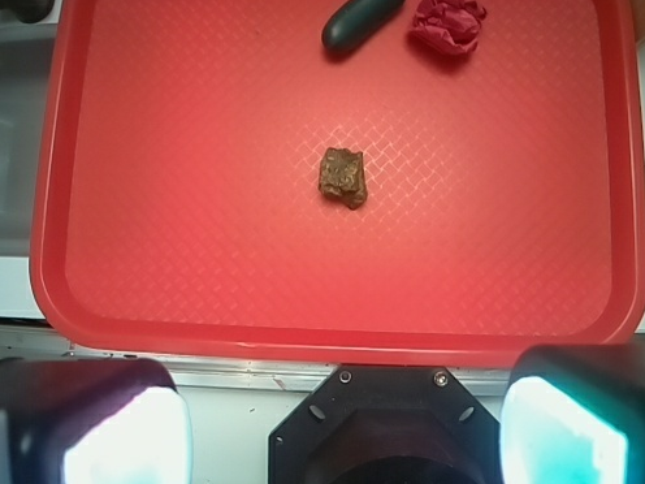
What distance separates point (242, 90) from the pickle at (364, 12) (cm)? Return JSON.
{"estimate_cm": 10.2}

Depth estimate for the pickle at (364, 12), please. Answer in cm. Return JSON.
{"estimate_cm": 29.1}

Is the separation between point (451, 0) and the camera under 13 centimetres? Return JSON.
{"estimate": false}

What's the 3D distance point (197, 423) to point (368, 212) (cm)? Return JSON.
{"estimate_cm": 18.8}

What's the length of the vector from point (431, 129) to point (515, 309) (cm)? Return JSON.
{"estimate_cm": 13.8}

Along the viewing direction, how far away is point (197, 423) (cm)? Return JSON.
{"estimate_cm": 29.5}

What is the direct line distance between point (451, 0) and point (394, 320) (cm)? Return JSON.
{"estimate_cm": 21.6}

